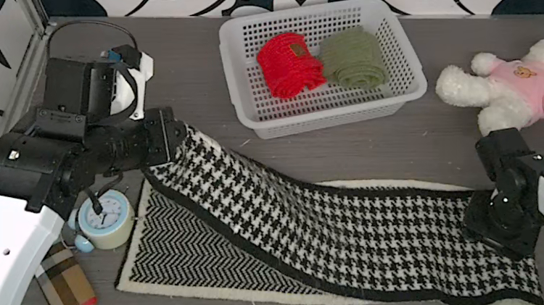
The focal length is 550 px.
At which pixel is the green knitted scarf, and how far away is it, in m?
(354, 58), 1.061 m
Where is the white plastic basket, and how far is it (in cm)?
(331, 103), 107.7 cm
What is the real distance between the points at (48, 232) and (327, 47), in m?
0.754
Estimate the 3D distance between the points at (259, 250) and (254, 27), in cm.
46.1
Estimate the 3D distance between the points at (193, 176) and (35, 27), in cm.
69.6
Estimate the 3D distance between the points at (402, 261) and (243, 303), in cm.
25.4
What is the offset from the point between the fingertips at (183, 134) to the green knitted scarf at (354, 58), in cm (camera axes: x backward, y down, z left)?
-33.1, -11.1, -27.1
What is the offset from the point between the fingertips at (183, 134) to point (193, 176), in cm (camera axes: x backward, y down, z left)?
-2.4, 6.0, -0.9
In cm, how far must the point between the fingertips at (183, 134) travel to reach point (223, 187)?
10.1
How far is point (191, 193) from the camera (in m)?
0.762
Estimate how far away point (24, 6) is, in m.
1.176
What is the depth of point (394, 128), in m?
1.040
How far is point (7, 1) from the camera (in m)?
1.148
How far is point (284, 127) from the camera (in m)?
0.977
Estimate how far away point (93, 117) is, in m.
0.548
